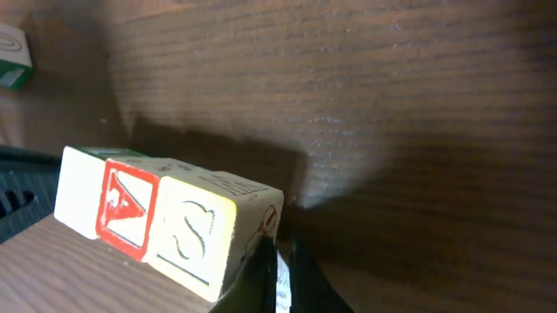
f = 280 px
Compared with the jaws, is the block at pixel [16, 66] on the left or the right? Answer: Left!
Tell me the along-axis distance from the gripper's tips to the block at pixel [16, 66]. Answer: Looks like 115 mm.
